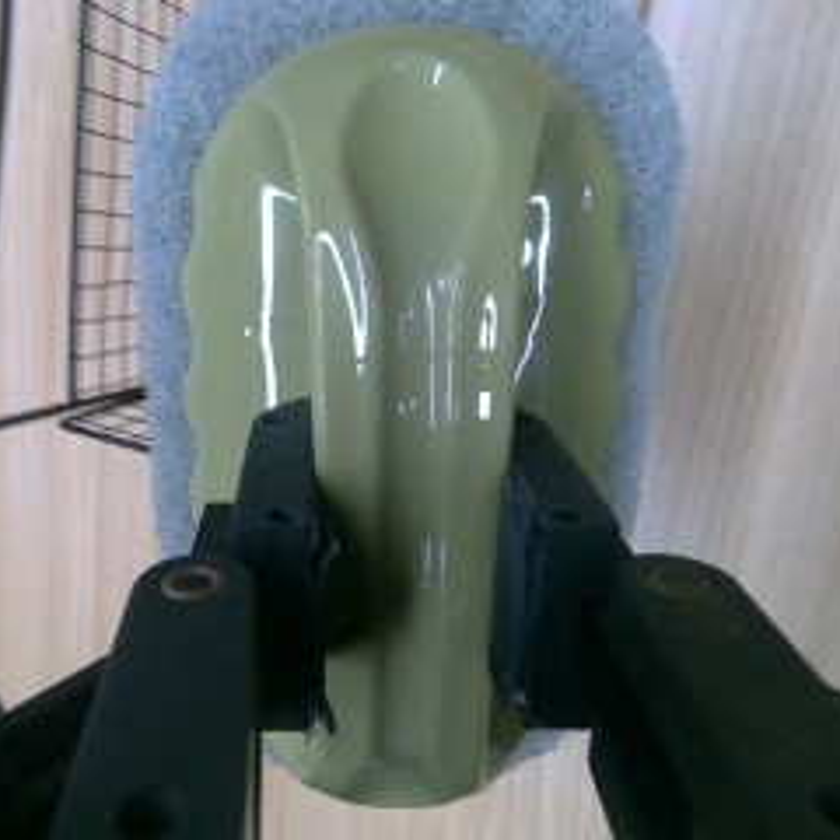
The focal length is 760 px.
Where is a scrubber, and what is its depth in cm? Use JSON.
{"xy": [411, 159], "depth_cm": 7.9}
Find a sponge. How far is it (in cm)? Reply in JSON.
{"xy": [239, 36], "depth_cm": 9.6}
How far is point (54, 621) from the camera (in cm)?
41.9
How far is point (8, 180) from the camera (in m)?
0.37
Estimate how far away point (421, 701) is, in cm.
8.9
